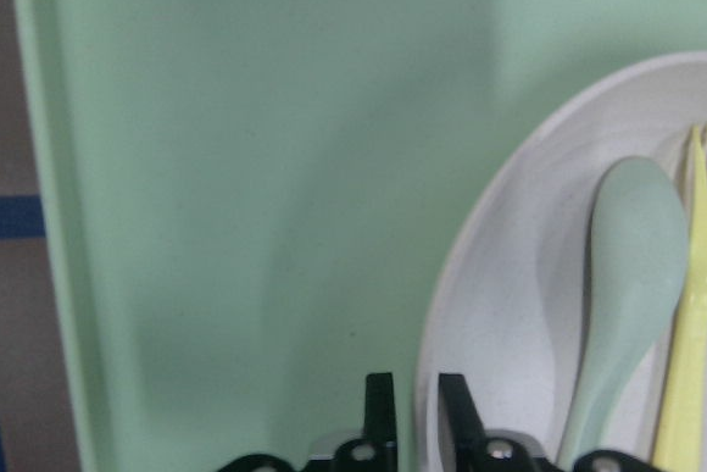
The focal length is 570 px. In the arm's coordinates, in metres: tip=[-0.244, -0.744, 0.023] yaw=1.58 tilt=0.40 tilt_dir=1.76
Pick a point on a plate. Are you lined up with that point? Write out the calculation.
Plate: pixel (506, 312)
Spot straight below the gripper: (417, 413)
Gap right in the picture ≈ 0.031 m
Gap up in the picture ≈ 0.025 m
Picture right, in the arm's axes = (cos(yaw), sin(yaw)) = (cos(1.58), sin(1.58)) = (-0.009, 1.000)
Picture up, in the arm's axes = (-sin(yaw), cos(yaw)) = (-1.000, -0.009)
Move = gap right × picture right + gap up × picture up = 0.031 × (-0.009, 1.000) + 0.025 × (-1.000, -0.009) = (-0.025, 0.031) m
Target = tip + move = (-0.244, -0.744) + (-0.025, 0.031) = (-0.269, -0.713) m
Distance to move = √((-0.025)² + 0.031²) = 0.040 m
Lined up (within 0.02 m)? 0.040 ≥ 0.02, so no
